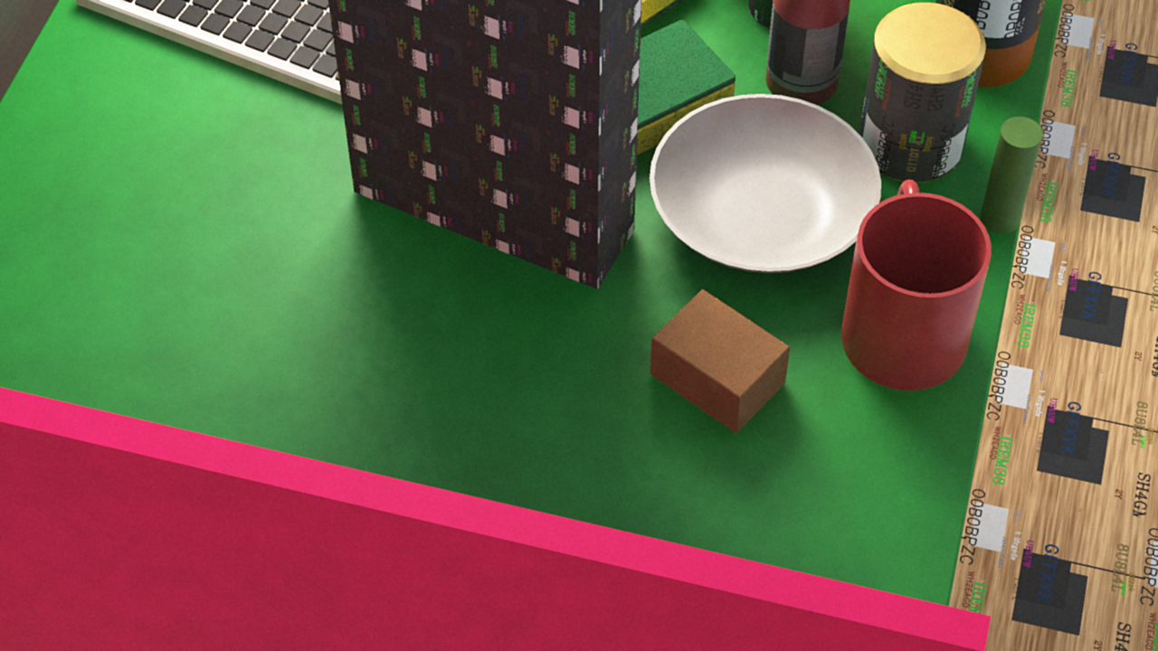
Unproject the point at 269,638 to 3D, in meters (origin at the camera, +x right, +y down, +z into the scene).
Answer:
(-0.179, 0.181, 1.223)

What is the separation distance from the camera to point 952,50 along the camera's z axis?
1408 mm

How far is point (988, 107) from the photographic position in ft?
5.006

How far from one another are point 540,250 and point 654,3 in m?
0.244

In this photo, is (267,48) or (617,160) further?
(267,48)

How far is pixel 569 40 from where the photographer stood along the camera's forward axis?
4.091 ft

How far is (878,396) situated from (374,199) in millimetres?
375

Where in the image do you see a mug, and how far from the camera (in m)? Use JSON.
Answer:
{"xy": [919, 261], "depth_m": 1.398}

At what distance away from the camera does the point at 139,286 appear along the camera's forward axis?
4.695ft

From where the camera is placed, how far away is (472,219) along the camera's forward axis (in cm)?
143.5

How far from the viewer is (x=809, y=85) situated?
1.508m

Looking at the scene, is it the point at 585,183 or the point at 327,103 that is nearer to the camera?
the point at 585,183

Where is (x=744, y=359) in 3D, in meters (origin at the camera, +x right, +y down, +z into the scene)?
(0.105, 0.022, 1.344)

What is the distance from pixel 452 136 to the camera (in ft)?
4.510

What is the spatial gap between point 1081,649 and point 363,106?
3.302 ft

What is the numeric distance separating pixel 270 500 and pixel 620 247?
422 millimetres

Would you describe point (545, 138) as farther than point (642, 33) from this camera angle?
No

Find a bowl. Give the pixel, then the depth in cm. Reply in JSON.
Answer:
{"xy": [764, 183], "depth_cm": 147.9}

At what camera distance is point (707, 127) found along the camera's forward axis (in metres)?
1.482
